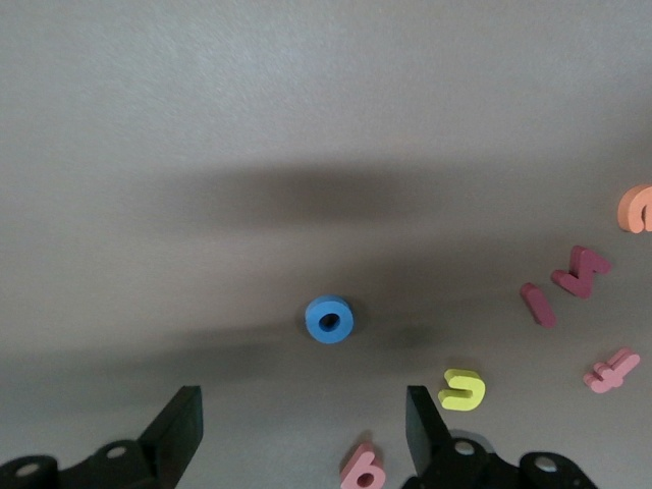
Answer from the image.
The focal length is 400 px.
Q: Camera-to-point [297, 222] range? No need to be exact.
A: 20cm
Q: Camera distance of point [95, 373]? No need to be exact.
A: 21cm
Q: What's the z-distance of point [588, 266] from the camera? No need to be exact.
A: 21cm
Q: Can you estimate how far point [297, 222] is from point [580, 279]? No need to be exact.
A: 16cm
